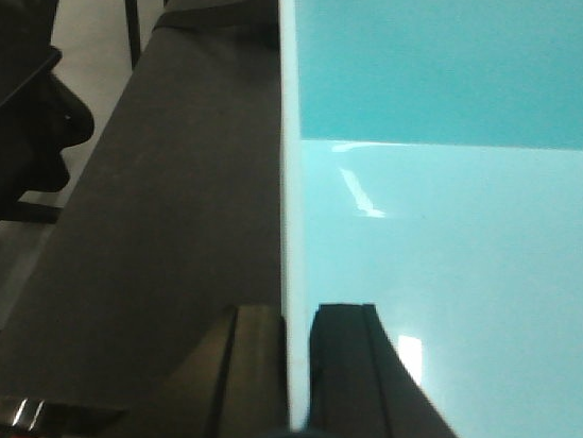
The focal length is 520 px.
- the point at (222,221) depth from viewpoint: 0.588 m
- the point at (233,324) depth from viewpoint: 0.097 m
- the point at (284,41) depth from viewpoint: 0.147 m
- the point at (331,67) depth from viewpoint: 0.224 m
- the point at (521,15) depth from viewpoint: 0.213 m
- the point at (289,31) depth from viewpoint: 0.148 m
